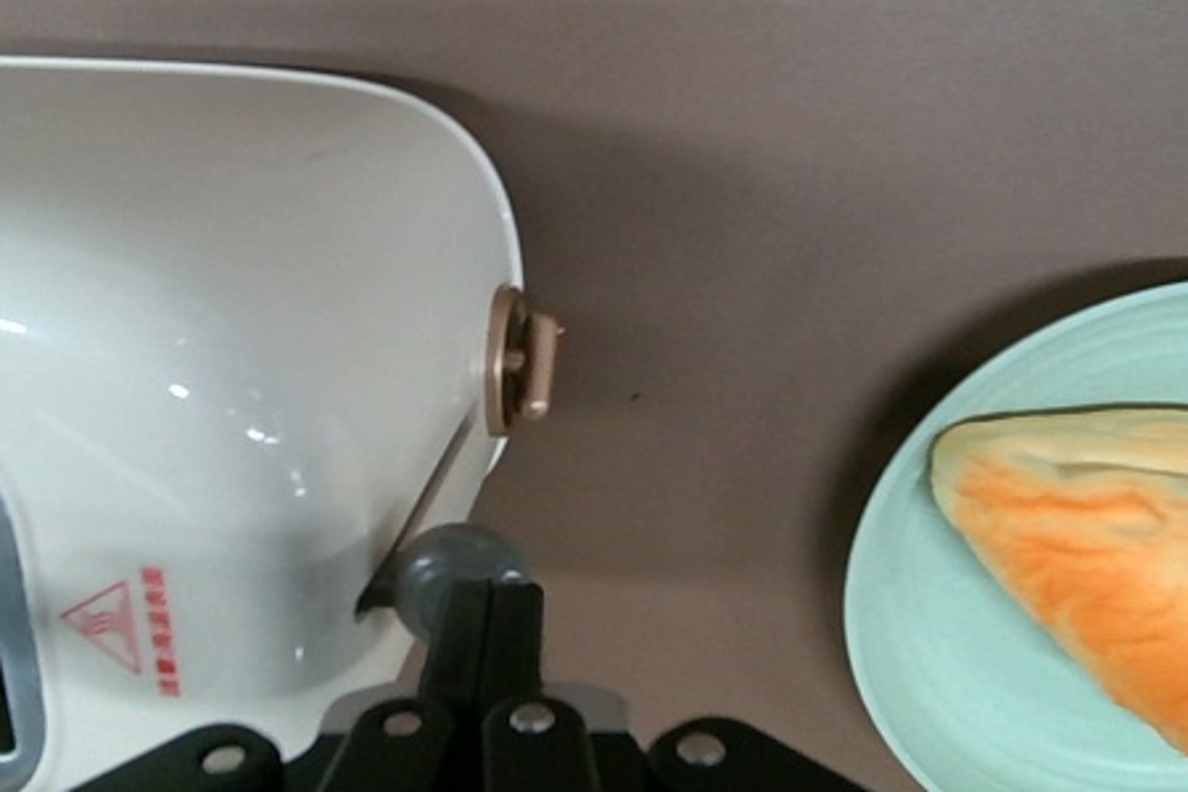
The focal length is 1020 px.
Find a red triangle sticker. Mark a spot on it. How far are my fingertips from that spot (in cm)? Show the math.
Where the fingertips would meet: pixel (501, 616), depth: about 15.5 cm
Red triangle sticker: pixel (106, 619), depth: about 15.7 cm
Ahead = object depth - fingertip depth = 15.7 - 15.5 = 0.2 cm
Right of the fingertips: about -6.2 cm
Down from the fingertips: about 0.2 cm
Total distance = sqrt(ahead^2 + right^2 + down^2) = sqrt(0.2^2 + (-6.2)^2 + 0.2^2) = 6.2 cm
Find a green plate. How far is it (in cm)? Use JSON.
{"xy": [996, 724], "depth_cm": 31.9}
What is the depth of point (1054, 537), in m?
0.264
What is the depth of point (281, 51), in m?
0.291
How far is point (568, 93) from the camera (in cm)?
28.4
